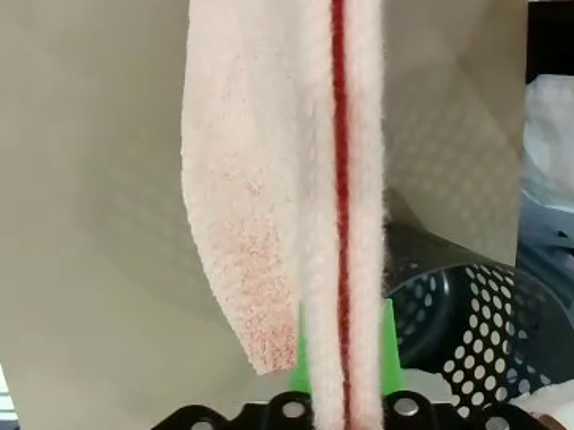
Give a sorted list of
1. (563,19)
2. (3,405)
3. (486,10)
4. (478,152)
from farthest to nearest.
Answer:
(3,405) → (478,152) → (486,10) → (563,19)

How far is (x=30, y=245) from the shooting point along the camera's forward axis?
538 mm

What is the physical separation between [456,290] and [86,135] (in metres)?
0.42

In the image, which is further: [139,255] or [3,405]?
[3,405]

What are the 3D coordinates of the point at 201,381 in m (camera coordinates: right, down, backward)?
(-0.096, 0.184, -0.608)

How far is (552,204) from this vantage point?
63.0 cm

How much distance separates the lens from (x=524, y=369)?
51.1cm

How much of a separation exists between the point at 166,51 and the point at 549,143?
40.9cm

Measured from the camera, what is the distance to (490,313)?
560 mm

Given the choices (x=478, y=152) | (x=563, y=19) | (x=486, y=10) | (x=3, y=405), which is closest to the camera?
(x=563, y=19)

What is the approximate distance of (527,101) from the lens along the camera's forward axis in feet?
1.92

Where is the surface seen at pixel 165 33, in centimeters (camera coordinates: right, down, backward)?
(-11.4, -16.6, -50.2)

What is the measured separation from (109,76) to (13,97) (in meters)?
0.10

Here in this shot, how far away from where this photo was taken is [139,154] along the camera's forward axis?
530 mm

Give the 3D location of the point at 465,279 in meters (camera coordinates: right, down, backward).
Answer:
(0.193, 0.071, -0.596)

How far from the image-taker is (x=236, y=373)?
0.61 meters

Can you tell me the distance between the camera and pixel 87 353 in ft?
1.90

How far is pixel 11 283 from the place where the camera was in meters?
0.55

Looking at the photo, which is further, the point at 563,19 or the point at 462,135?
the point at 462,135

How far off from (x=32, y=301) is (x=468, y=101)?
19.74 inches

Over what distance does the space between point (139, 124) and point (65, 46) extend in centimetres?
10.4

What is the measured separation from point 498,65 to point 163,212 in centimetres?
37.7

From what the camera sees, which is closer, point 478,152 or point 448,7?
point 448,7
